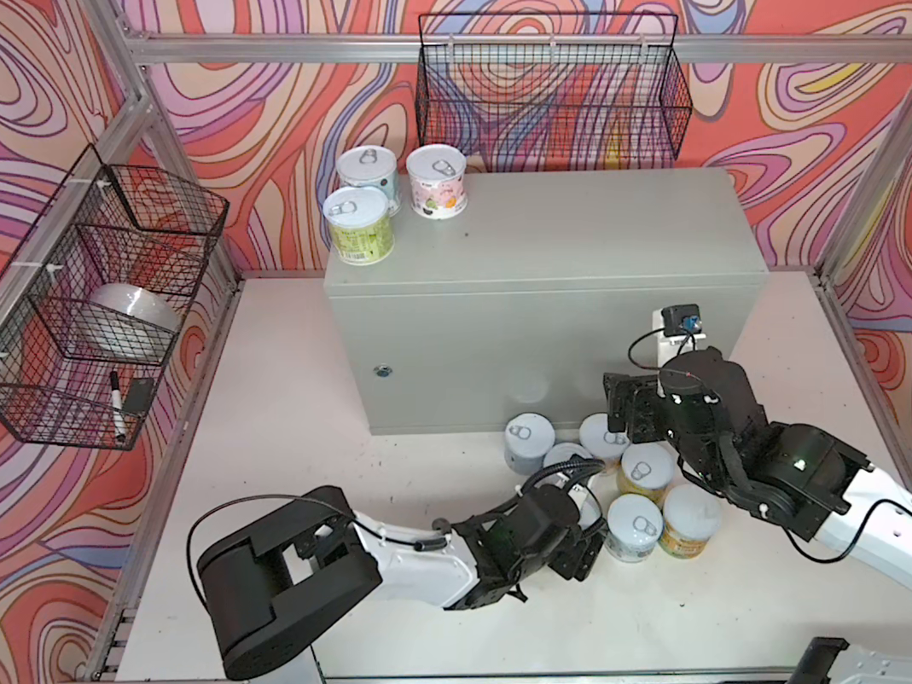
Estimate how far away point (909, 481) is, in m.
0.997
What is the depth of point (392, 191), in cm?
78.9
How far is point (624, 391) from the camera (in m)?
0.658
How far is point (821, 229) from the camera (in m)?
1.225
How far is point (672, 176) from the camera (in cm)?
89.2
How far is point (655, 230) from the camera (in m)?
0.807
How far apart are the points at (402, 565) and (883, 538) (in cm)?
37.5
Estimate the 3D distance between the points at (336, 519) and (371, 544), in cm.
3.8
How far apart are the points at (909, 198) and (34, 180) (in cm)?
128.0
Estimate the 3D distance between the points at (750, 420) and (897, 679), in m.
0.295
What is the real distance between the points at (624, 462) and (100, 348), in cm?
70.3
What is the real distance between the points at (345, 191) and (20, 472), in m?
0.502
